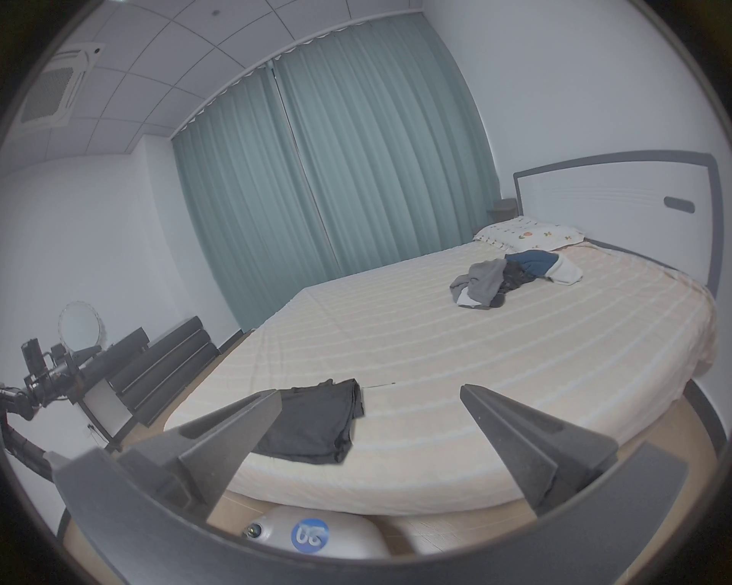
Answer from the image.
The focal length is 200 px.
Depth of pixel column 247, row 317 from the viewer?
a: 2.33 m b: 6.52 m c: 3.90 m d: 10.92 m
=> a
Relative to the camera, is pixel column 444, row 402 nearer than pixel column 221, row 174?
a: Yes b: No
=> a
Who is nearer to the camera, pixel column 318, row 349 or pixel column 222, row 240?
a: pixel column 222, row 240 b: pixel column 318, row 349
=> b
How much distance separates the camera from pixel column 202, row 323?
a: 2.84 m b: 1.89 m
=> b
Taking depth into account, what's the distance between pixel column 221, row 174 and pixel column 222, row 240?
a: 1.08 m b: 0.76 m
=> b
